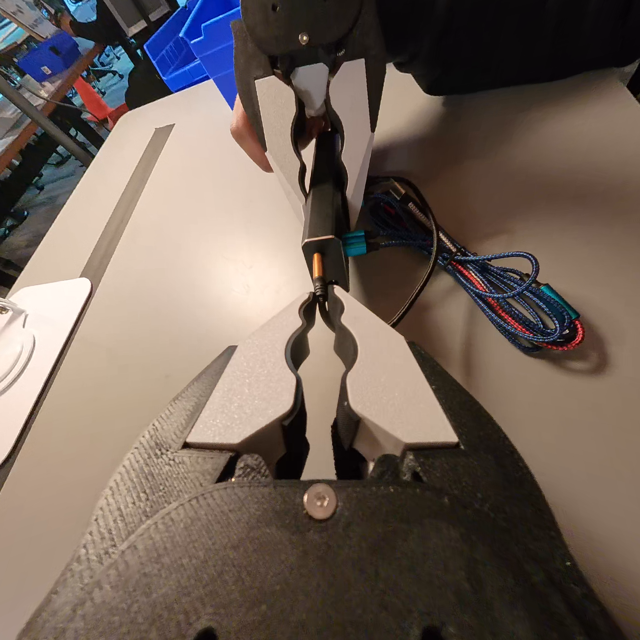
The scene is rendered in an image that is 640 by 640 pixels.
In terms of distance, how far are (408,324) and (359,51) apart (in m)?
0.18

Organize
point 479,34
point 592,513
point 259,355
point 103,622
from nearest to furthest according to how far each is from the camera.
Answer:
1. point 103,622
2. point 259,355
3. point 592,513
4. point 479,34

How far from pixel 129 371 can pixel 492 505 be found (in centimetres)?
30.5

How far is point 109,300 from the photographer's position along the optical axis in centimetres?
32.2

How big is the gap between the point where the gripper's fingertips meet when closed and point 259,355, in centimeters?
7.1

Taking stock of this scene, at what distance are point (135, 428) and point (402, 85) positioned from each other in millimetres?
478

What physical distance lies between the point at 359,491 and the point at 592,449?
0.17 meters

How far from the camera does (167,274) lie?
31.1cm

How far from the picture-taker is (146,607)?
3.9cm

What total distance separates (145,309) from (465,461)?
1.080 feet

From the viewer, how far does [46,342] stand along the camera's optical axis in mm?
315

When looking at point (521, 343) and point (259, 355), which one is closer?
point (259, 355)

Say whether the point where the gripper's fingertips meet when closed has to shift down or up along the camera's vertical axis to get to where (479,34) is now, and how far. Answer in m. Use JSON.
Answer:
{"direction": "up", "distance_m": 0.237}

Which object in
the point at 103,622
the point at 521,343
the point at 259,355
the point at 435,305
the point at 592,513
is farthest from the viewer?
the point at 435,305

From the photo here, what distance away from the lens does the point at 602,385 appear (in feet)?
0.50

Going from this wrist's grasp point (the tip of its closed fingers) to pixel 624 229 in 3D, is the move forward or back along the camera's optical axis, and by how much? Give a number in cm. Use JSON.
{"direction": "forward", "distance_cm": 3.3}

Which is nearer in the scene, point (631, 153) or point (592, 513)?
point (592, 513)

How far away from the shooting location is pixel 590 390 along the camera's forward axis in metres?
0.15

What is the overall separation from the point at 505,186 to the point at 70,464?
1.471ft

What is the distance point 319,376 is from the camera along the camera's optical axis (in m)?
0.20

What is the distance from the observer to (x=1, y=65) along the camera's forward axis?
330.2 centimetres

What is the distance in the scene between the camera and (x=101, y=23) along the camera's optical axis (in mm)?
1467

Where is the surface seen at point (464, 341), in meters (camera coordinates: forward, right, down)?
(0.185, 0.100, 0.015)

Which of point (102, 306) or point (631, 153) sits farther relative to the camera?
point (102, 306)

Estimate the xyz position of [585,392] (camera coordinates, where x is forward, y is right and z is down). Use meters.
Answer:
(0.154, 0.153, 0.042)

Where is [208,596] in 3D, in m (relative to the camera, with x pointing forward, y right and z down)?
(0.040, -0.017, 0.041)

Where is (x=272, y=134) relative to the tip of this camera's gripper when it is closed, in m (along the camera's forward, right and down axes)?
(0.031, -0.032, -0.111)
